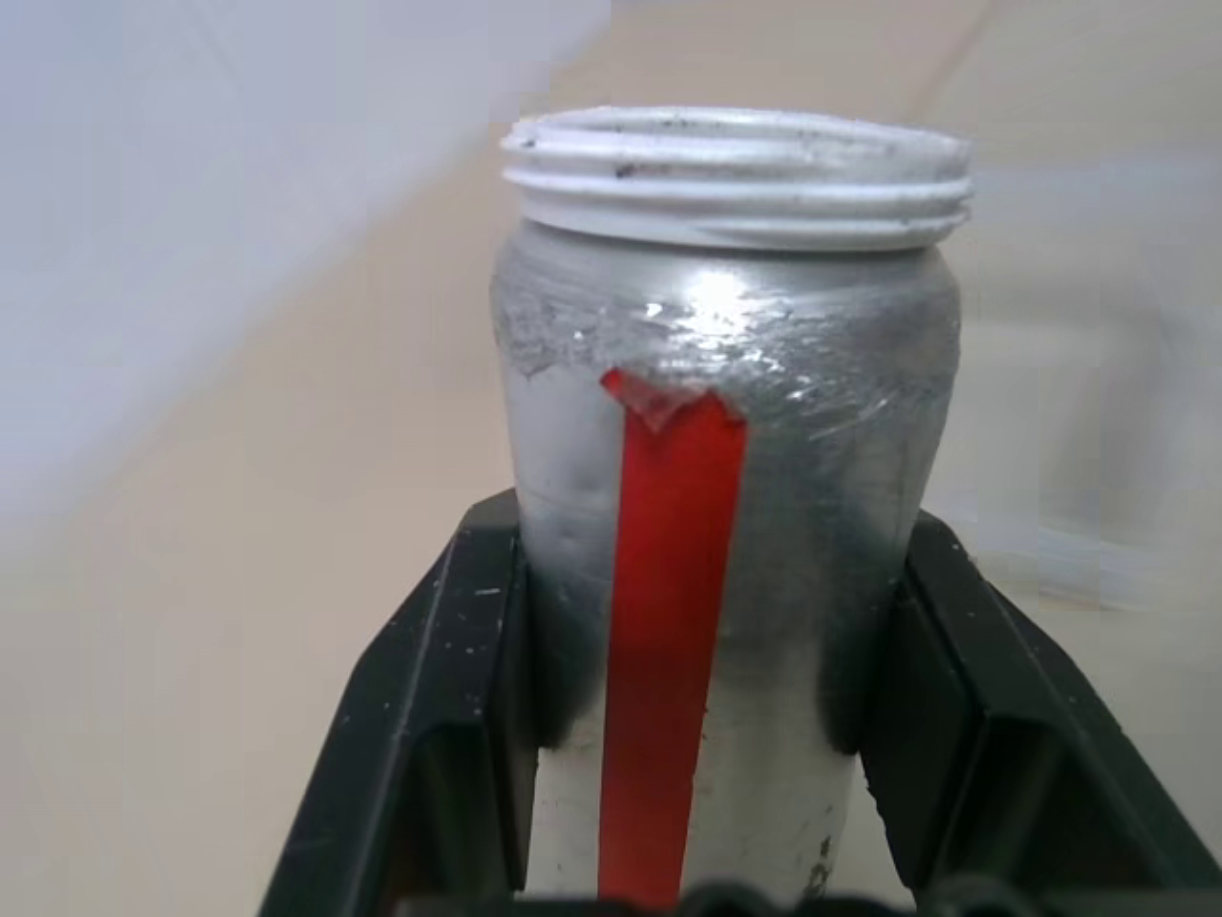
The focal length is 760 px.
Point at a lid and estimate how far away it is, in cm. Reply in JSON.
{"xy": [690, 176], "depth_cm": 5.7}
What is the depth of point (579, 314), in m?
0.06
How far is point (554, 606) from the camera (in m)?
0.07
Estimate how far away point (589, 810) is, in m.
0.08
